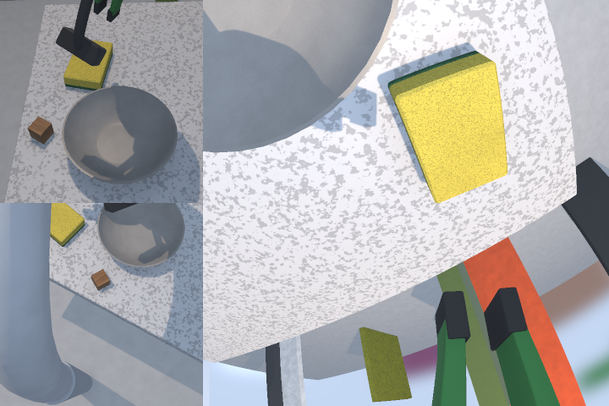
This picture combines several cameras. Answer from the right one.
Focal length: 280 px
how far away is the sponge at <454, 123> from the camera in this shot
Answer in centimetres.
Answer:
19 centimetres
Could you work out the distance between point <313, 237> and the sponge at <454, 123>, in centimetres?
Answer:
19 centimetres
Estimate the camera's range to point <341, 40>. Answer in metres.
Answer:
0.14 metres
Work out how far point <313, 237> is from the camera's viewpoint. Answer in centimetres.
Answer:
29 centimetres
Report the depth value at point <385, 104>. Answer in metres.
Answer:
0.20 metres
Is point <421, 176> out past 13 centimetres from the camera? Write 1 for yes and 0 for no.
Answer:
1
